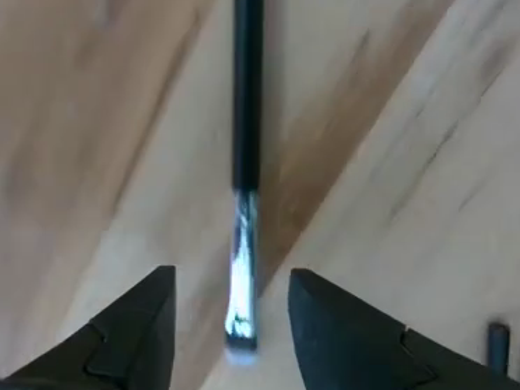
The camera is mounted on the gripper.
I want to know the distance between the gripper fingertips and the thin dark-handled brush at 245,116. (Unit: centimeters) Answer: 4cm
